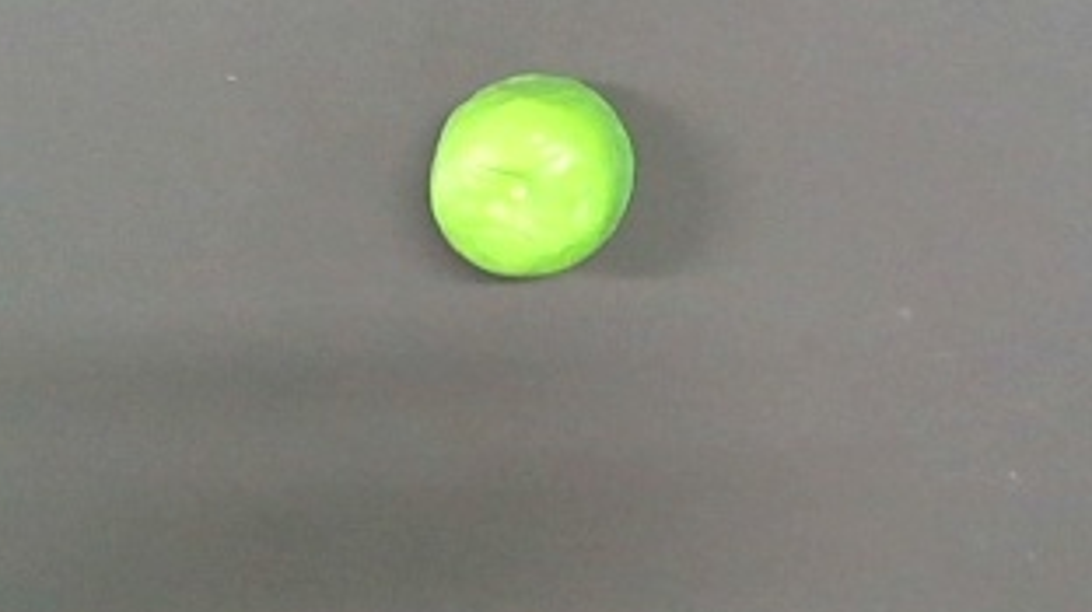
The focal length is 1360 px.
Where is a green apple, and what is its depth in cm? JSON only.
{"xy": [530, 176], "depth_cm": 49.1}
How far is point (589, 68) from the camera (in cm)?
54.6
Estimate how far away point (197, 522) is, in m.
0.600
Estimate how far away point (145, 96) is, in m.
0.554
